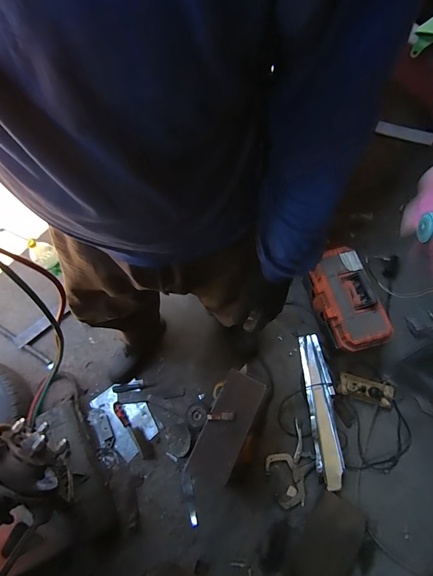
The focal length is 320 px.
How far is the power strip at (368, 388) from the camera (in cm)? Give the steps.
Edge pixels: (338, 382), (394, 398)
Real span: about 21.2 cm
Apparent span = sqrt((394 - 338)^2 + (398 - 382)^2) = 58 px
Depth = focal length * real span / apparent span = 320 * 21.2 / 58 = 117.0 cm
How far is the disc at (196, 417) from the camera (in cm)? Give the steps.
Edge pixels: (196, 404), (196, 427)
Real span: about 8.7 cm
Apparent span = 427 - 404 = 23 px
Depth = focal length * real span / apparent span = 320 * 8.7 / 23 = 121.0 cm
